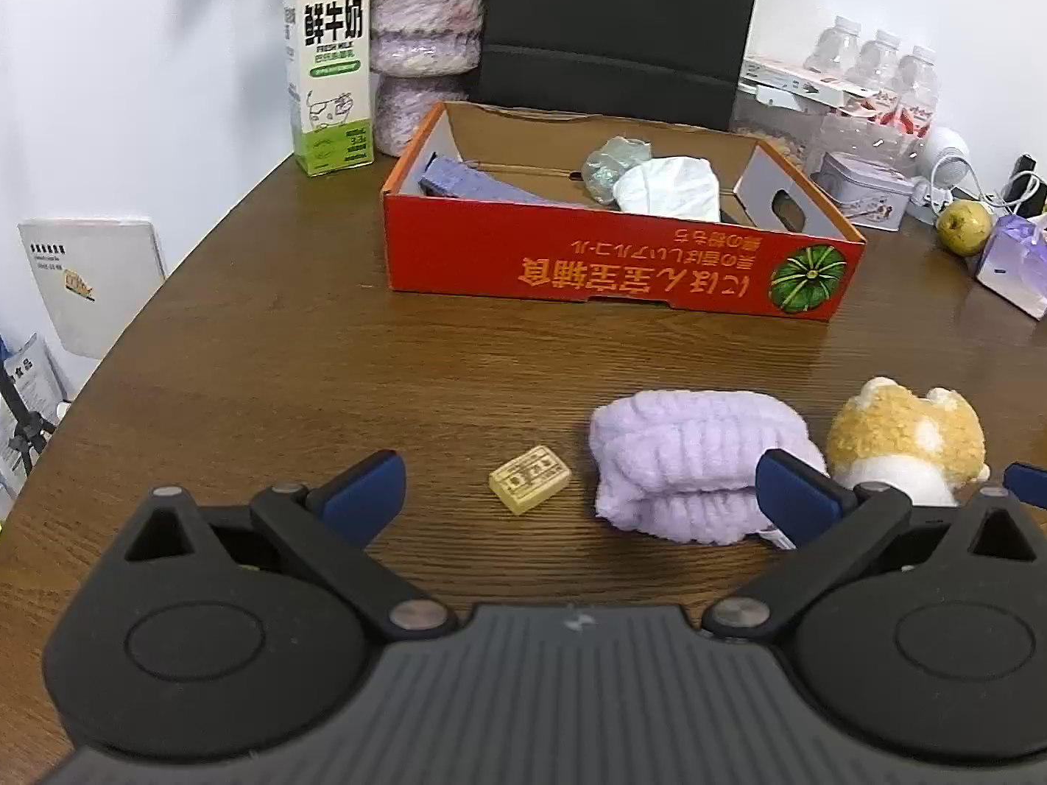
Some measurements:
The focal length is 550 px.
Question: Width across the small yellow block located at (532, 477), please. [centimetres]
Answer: It's about 2.3 centimetres across.

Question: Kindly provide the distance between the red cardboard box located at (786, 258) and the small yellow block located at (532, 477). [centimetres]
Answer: About 22.6 centimetres, straight-line.

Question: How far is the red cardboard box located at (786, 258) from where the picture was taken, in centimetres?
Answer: The red cardboard box located at (786, 258) sits about 35.0 centimetres away.

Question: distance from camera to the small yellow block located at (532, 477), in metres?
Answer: About 0.233 metres.

